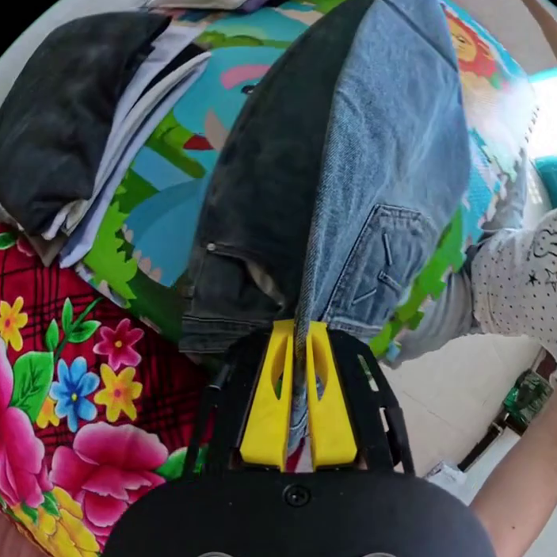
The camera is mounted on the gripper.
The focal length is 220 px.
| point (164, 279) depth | 0.374 meters. |
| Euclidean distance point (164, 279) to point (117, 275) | 0.103 meters. |
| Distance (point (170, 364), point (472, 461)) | 4.016 meters. |
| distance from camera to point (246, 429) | 0.062 meters. |
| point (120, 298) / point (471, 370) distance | 2.647 meters. |
